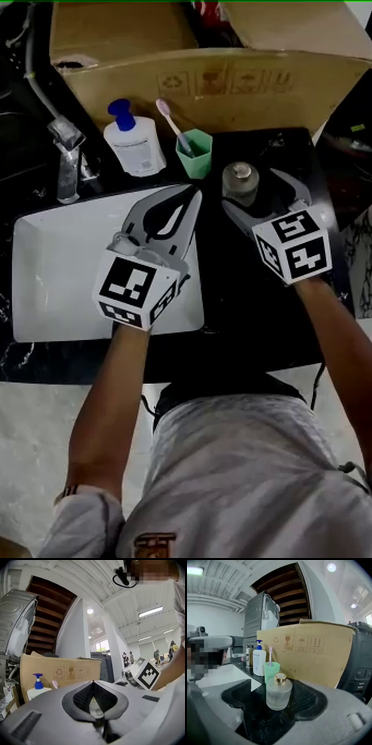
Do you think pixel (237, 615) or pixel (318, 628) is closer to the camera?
pixel (318, 628)
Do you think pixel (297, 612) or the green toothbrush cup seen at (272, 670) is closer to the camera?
green toothbrush cup seen at (272, 670)
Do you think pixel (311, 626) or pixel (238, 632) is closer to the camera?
pixel (311, 626)
